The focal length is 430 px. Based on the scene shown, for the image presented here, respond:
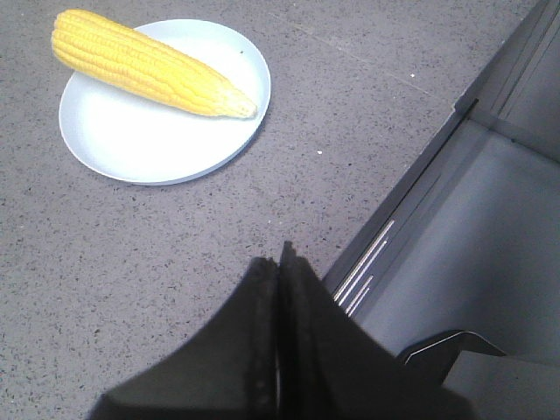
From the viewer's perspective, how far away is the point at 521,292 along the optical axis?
1122mm

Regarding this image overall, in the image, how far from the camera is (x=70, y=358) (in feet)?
0.947

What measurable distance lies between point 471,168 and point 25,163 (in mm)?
1229

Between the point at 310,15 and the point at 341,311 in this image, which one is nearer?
the point at 341,311

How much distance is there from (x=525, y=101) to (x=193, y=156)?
1.134 meters

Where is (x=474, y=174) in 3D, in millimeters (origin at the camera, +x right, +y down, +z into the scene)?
(582, -48, 1297)

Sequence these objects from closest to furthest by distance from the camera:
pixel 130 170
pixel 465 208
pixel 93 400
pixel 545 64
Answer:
1. pixel 93 400
2. pixel 130 170
3. pixel 545 64
4. pixel 465 208

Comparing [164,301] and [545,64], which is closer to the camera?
[164,301]

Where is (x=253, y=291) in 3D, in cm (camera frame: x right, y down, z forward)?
(-0.6, 2.3, 9.9)

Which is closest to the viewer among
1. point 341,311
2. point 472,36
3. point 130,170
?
point 341,311

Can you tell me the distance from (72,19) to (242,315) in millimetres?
358

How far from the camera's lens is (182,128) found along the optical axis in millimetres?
375

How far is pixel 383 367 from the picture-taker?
0.227ft

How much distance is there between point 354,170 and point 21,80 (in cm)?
33.5

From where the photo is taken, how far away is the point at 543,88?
112.9 cm

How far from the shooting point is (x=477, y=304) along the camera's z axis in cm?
111.4

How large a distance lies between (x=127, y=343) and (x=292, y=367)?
24.0 cm

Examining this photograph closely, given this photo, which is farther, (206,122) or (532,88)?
(532,88)

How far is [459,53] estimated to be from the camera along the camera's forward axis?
0.399 meters

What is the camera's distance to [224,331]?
3.14 inches

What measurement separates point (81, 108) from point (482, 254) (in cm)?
110.3

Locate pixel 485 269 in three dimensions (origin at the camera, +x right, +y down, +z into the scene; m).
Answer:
(0.546, 0.212, 1.156)

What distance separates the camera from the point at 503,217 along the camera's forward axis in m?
1.225
